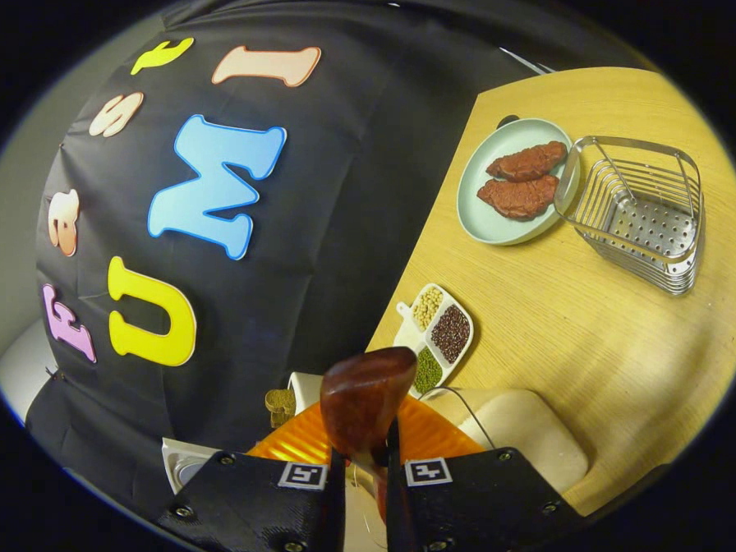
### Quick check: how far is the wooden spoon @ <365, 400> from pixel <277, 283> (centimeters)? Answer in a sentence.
The distance separating the wooden spoon @ <365, 400> and pixel <277, 283> is roughly 53.7 cm.

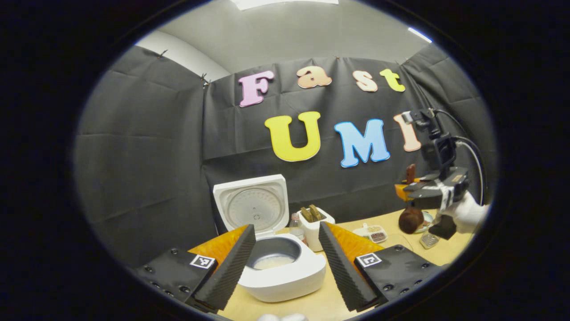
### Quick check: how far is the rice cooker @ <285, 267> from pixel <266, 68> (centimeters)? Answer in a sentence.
The distance separating the rice cooker @ <285, 267> and pixel <266, 68> is roughly 135.1 cm.

